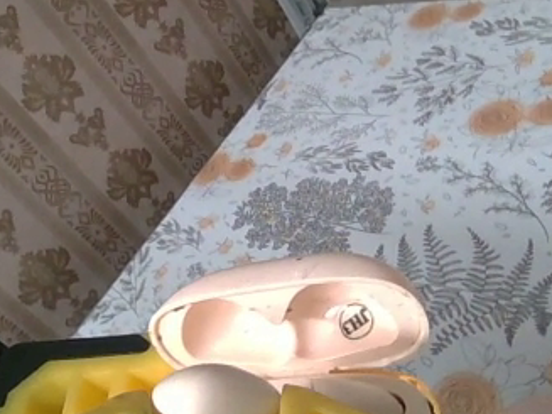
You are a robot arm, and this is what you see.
Operator: If the arm must approach the lid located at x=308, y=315 from the side without crossing over the earbud located at x=218, y=411 in the image, should it come from the left or right?
Robot: right
Operator: If the earbud located at x=218, y=411 were pushed straight toward the lid, which way would it move from the camera's view, left or right?
Robot: right
Operator: With depth measured from the camera, does `depth(the earbud located at x=218, y=411) < depth(the lid)` hold?
Robot: yes
Operator: Suppose a depth sensor's output is colored so far things are bright and near things are dark. Which of the earbud located at x=218, y=411 or the lid shows up brighter?
Robot: the lid
